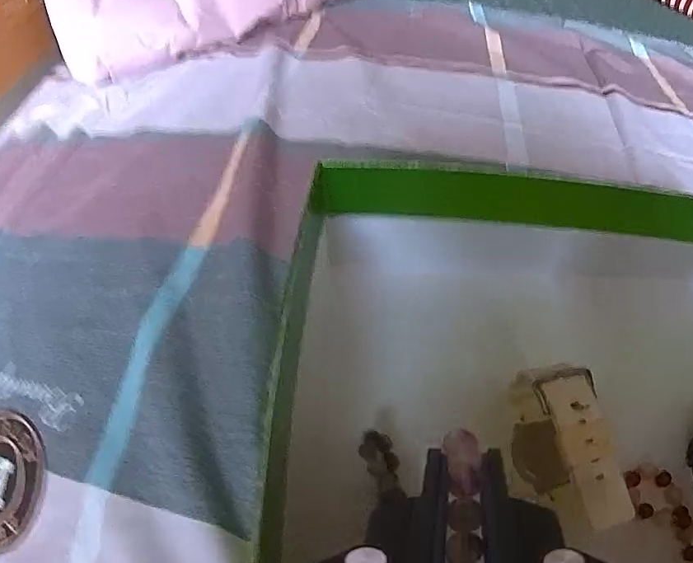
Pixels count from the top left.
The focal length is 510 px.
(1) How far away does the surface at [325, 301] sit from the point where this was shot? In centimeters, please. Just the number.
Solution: 27.1
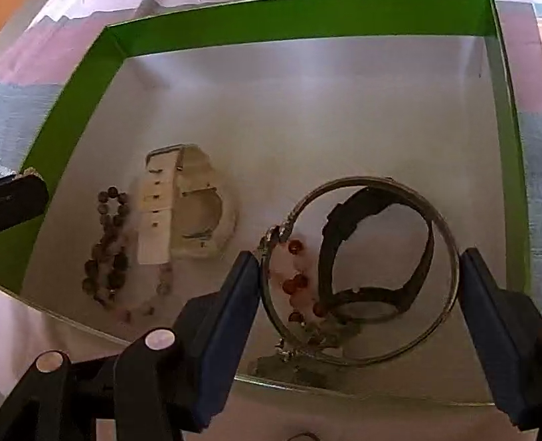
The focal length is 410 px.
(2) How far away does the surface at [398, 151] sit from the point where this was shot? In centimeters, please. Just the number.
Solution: 23.0
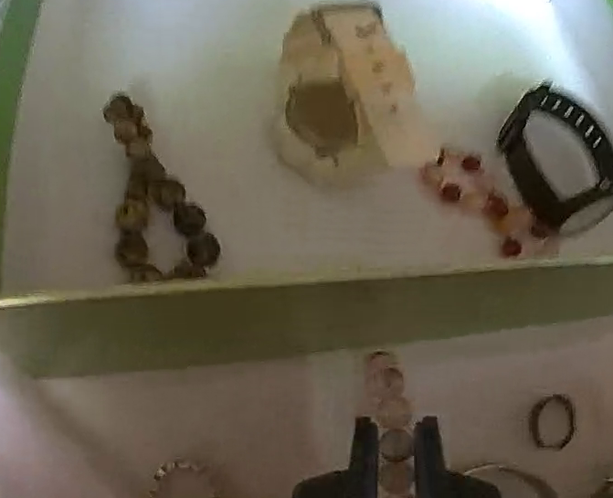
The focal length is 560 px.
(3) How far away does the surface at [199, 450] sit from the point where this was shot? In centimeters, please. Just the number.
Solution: 16.3
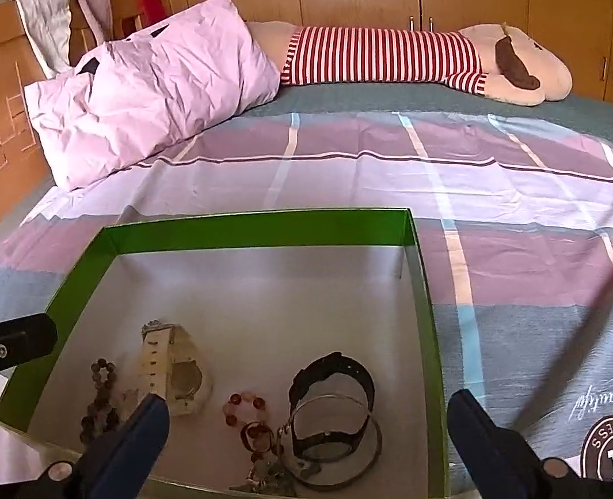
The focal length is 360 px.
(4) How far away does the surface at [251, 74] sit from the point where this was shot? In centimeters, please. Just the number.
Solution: 71.0
